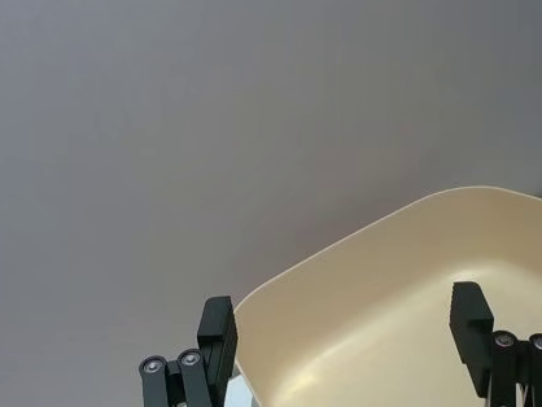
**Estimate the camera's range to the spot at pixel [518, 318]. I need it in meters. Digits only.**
0.359

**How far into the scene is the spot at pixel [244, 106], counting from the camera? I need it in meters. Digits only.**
0.369

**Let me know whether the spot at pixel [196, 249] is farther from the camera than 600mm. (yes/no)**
no

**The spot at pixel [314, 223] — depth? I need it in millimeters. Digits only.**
418

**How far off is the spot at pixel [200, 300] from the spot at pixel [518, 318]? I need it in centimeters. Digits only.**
23.8

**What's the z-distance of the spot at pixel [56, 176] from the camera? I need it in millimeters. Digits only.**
333

